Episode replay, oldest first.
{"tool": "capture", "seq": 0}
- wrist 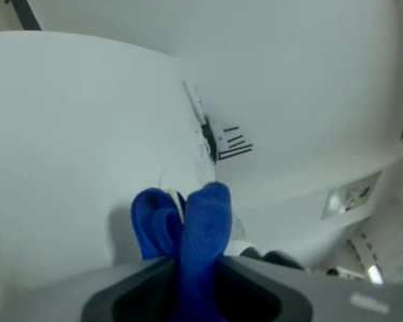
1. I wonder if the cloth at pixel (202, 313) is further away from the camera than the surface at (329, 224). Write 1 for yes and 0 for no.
0
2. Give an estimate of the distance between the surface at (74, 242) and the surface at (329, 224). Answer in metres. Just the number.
2.046
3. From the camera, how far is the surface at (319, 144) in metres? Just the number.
1.124
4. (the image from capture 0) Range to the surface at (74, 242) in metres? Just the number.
0.075
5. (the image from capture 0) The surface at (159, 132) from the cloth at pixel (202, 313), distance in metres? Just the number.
0.267
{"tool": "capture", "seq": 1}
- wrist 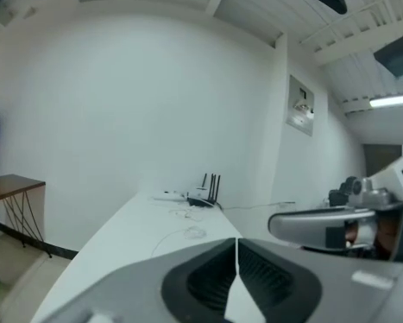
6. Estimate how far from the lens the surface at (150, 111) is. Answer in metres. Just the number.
1.015
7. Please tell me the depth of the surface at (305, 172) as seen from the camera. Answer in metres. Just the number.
1.120
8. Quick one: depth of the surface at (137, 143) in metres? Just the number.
1.004
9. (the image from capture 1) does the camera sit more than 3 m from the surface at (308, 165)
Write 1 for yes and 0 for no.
0
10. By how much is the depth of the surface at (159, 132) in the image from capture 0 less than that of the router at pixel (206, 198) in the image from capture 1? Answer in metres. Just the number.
0.563
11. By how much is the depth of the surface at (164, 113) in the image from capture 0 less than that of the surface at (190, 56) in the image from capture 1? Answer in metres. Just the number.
0.712
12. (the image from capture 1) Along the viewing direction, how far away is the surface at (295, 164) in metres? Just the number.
1.075
